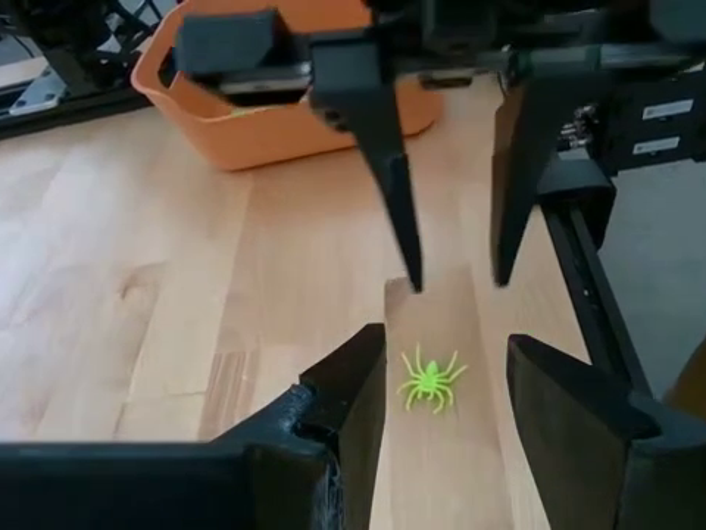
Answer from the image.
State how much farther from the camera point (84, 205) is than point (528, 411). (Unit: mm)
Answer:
305 mm.
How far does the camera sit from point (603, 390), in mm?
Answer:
68 mm.
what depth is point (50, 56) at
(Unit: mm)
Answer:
445 mm.
